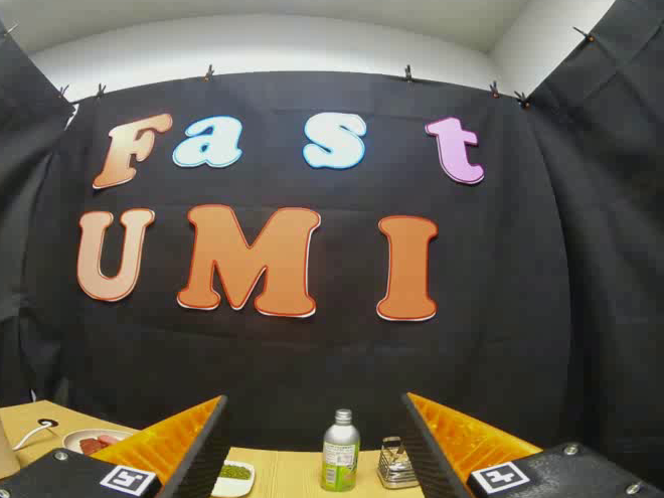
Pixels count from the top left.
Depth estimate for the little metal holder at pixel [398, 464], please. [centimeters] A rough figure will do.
45cm
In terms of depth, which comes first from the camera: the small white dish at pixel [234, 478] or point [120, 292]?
The small white dish at pixel [234, 478]
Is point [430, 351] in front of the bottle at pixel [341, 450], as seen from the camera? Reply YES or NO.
NO
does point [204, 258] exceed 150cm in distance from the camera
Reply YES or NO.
NO
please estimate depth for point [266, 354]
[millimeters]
759mm
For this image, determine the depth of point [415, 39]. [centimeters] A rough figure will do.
150cm
